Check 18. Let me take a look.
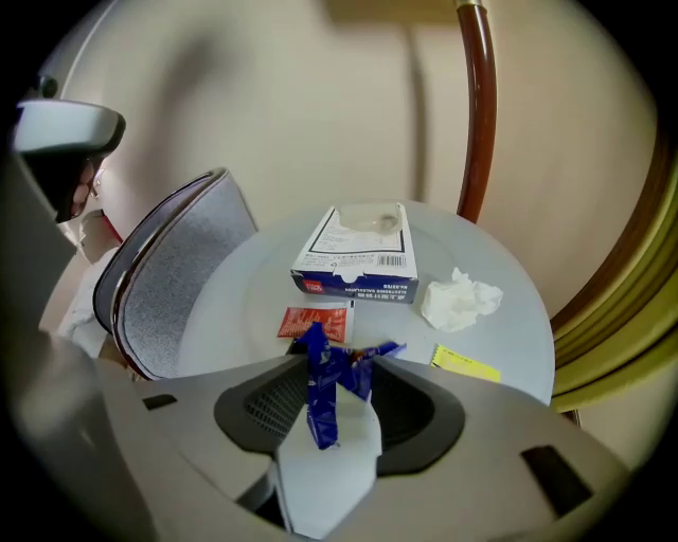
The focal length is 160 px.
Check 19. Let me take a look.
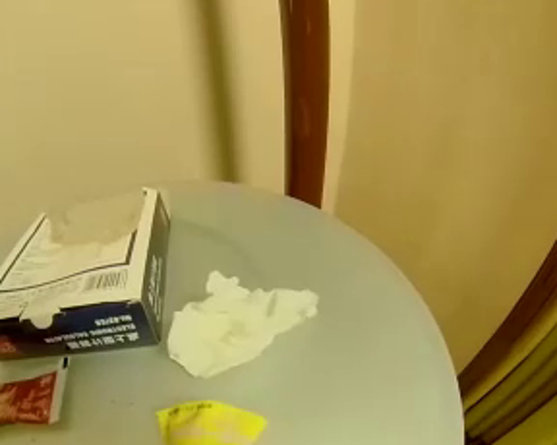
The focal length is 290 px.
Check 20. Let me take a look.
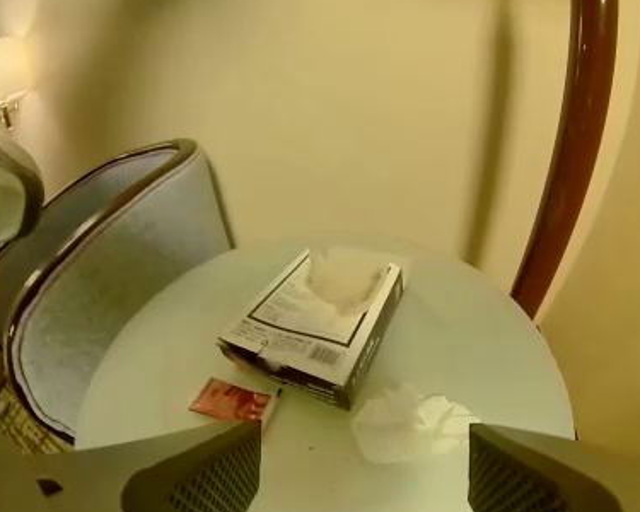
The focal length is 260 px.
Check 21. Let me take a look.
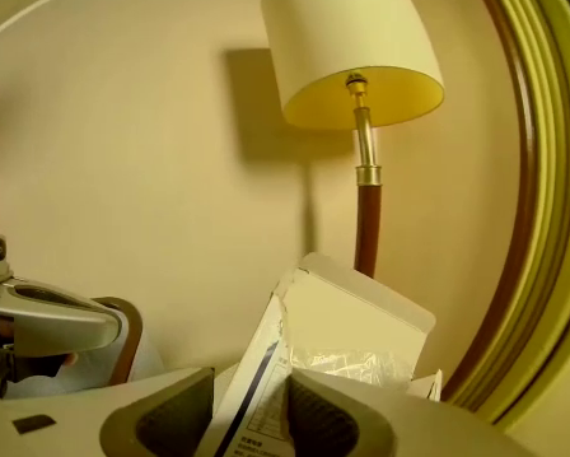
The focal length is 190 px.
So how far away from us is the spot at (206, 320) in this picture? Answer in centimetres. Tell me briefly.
Its depth is about 67.1 centimetres.
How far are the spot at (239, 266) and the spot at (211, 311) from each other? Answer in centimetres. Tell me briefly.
Looks like 22.1 centimetres.
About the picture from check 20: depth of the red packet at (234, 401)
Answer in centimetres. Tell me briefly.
Estimated at 19.2 centimetres.
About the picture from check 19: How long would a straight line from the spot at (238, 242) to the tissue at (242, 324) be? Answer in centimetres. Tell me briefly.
My estimate is 10.7 centimetres.
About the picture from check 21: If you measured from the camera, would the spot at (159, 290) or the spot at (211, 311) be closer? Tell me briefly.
The spot at (159, 290), by the look of it.
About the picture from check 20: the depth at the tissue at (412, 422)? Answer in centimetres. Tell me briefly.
15.0 centimetres.
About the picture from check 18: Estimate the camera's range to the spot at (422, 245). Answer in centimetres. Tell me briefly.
I'd estimate 21.5 centimetres.
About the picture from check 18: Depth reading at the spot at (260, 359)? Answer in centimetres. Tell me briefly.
Roughly 13.7 centimetres.
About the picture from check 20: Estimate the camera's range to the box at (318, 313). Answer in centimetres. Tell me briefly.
I'd say 22.5 centimetres.
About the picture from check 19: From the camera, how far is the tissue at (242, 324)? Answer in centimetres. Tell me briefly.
Depth: 15.6 centimetres.
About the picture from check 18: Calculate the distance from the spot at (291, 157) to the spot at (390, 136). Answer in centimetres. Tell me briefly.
It comes to 36.4 centimetres.
